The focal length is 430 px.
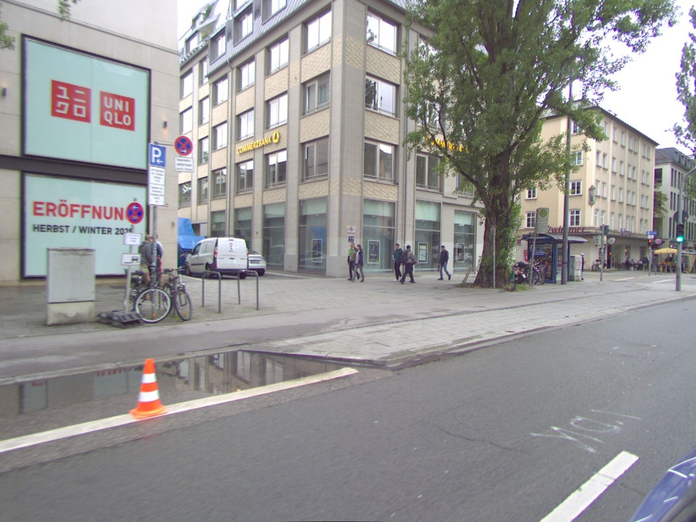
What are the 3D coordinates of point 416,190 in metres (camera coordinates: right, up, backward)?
(4.03, 4.00, -25.65)

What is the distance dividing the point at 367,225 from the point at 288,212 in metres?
4.95

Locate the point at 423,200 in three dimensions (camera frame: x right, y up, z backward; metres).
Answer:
(4.62, 3.58, -26.63)

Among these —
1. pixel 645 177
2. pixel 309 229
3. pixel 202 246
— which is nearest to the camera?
pixel 202 246

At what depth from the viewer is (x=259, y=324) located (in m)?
8.54

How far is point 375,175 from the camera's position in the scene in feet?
77.7

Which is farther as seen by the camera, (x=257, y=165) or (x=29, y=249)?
(x=257, y=165)

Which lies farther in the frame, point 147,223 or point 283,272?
point 283,272

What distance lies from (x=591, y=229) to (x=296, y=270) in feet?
110

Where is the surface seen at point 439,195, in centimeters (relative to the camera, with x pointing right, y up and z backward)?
(573, 400, -2726)

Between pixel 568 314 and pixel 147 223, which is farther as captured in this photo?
pixel 147 223

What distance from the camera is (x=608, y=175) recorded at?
45918 mm

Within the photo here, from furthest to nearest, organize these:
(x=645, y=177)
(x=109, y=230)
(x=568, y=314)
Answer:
(x=645, y=177)
(x=109, y=230)
(x=568, y=314)

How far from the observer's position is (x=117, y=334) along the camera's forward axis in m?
7.37

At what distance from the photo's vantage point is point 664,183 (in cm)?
6359

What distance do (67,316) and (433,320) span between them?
7328 millimetres

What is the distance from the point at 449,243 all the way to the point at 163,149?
2225 cm

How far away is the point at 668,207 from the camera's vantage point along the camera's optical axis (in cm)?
6011

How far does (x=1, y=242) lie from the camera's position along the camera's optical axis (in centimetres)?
1287

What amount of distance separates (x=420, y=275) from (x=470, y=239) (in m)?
7.69

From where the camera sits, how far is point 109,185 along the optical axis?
48.4ft

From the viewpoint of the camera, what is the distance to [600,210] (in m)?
45.3

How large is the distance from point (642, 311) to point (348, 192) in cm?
1370
